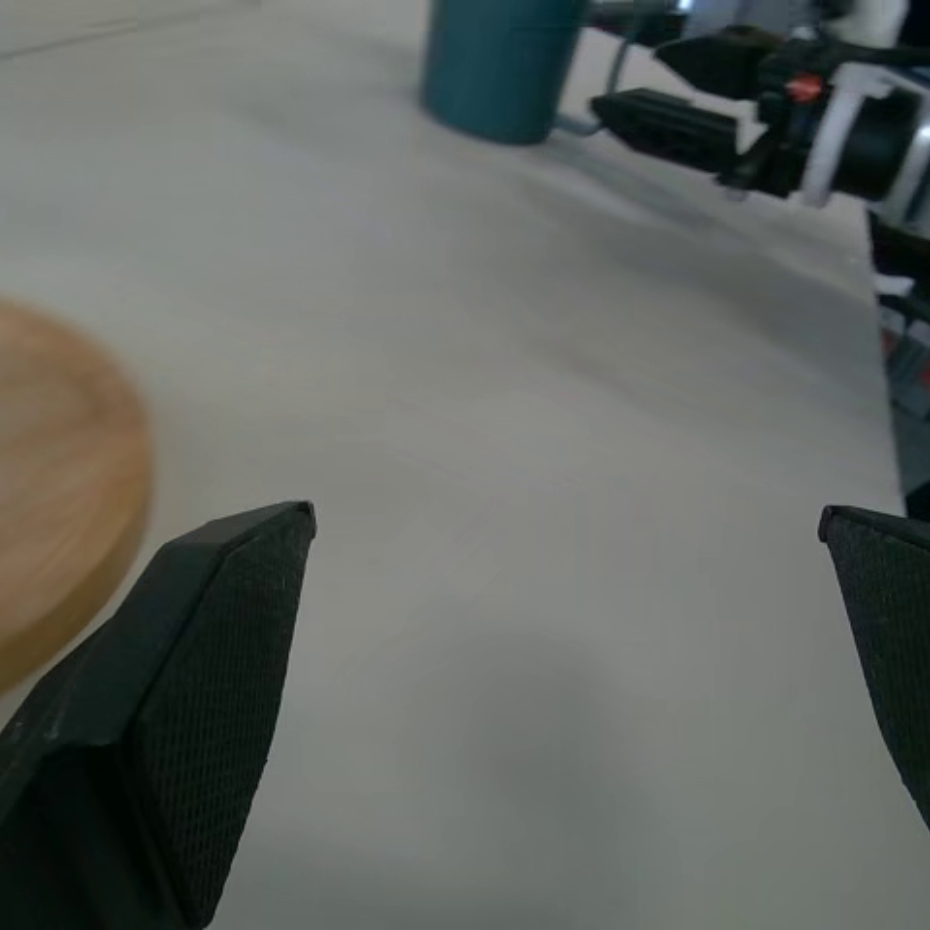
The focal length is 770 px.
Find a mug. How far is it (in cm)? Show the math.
Pixel: (498, 68)
Endpoints: (425, 58), (567, 75)
Size in pixels = √((567 - 425)² + (75 - 58)²) = 143 px
Real size ≈ 7.2 cm
Distance = focal length · real size / size in pixels = 770 · 7.2 / 143 = 38.8 cm
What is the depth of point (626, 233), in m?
0.348
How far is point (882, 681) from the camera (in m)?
0.088
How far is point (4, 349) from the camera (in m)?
0.183
